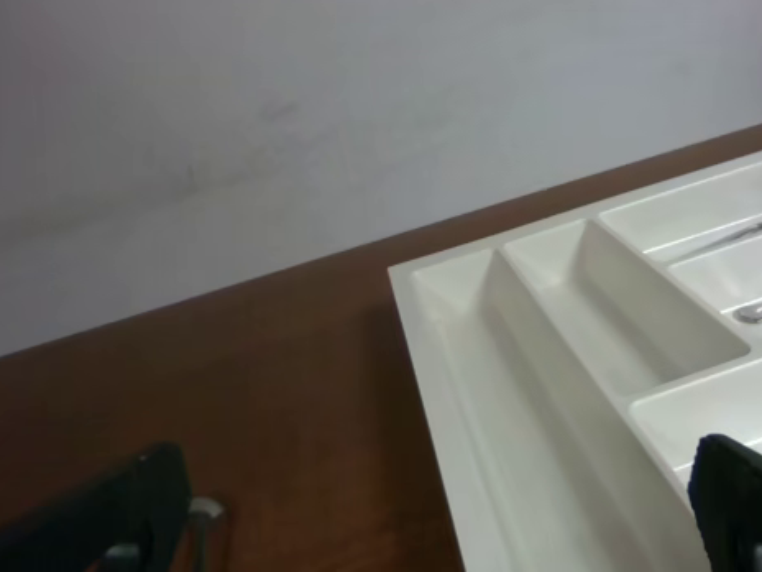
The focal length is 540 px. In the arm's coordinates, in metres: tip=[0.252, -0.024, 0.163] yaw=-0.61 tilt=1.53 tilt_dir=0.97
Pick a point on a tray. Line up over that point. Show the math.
Tray: at (564, 401)
Spot straight below the gripper: below the picture
Offset right in the picture ≈ 0.038 m
Offset up in the picture ≈ 0.178 m
Picture right, in the arm's axes = (cos(yaw), sin(yaw)) = (cos(-0.61), sin(-0.61)) = (0.820, -0.573)
Picture up, in the arm's axes = (-sin(yaw), cos(yaw)) = (0.573, 0.820)
Move = offset right × picture right + offset up × picture up = 0.038 × (0.820, -0.573) + 0.178 × (0.573, 0.820) = (0.133, 0.124) m
Target = tip + move = (0.252, -0.024) + (0.133, 0.124) = (0.385, 0.100) m
Length of the move = √(0.133² + 0.124²) = 0.182 m
Already lined up (within 0.02 m)? 0.182 ≥ 0.02, so no
